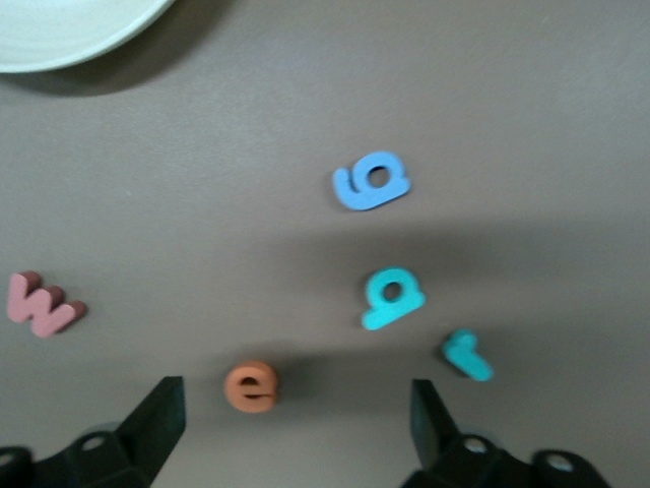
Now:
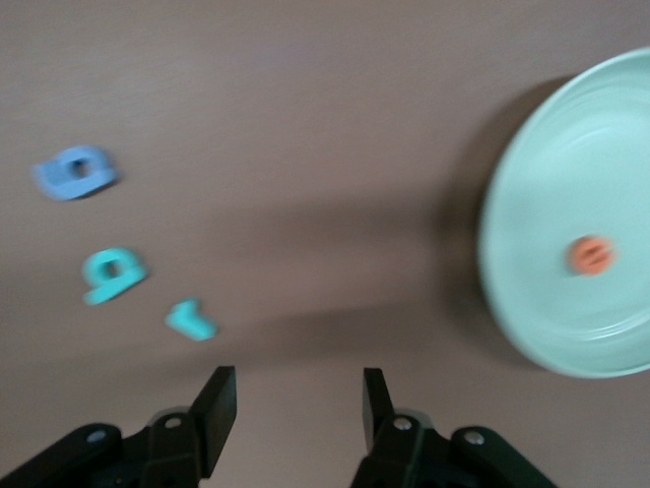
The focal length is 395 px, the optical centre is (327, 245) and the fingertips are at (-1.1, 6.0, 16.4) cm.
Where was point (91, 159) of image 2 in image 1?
[391, 167]
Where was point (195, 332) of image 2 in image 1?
[474, 372]
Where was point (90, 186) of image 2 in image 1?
[385, 197]
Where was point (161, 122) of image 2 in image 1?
[467, 129]
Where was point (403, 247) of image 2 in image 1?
out of view
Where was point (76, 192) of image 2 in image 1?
[370, 202]
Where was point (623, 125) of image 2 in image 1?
out of view
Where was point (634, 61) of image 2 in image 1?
out of view
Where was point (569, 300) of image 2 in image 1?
out of view
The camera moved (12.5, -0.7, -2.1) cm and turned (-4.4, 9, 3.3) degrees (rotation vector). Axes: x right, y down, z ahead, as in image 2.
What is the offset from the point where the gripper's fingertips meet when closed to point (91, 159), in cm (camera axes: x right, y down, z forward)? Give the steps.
In image 1: (391, 167)
Lens distortion: small
With the camera's turn undone = (391, 167) rotated by (4.4, -9, -3.3) degrees = (324, 134)
Parallax in x = 324 - 91 = 233 px
Pixels from centre = 324 - 327 = -3 px
Depth = (focal length * move right - pixels from centre * move ahead) / parallax = (395 * 12.5 - (-3) * (-2.1)) / 233 = (4937.5 - 6.3) / 233 = 4931.2 / 233 = 21.2 cm
Right of the camera ~ -12.8 cm
Down from the camera ~ -4.7 cm
From the fingertips = (right, down, depth) - fingertips = (-12.8, -4.7, 21.2) - (-1.1, 6.0, 16.4) = (-11.7, -10.7, 4.8) cm
Is that point where the fingertips would close? no
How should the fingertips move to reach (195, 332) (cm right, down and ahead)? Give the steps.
In image 1: (474, 372)
Lens distortion: small
With the camera's turn undone = (474, 372) rotated by (4.4, -9, -3.3) degrees = (410, 328)
Parallax in x = 410 - 195 = 215 px
Pixels from centre = 410 - 327 = 83 px
Depth = (focal length * move right - pixels from centre * move ahead) / parallax = (395 * 12.5 - 83 * (-2.1)) / 215 = (4937.5 - (-174.3)) / 215 = 5111.8 / 215 = 23.8 cm
Right of the camera = (x - centre x) * depth / focal length = (195 - 327) * 23.8 / 395 = -8.0 cm
Down from the camera = (y - centre y) * depth / focal length = (332 - 245) * 23.8 / 395 = 5.2 cm
From the fingertips = (right, down, depth) - fingertips = (-8.0, 5.2, 23.8) - (-1.1, 6.0, 16.4) = (-6.9, -0.8, 7.4) cm
Is that point where the fingertips would close? no
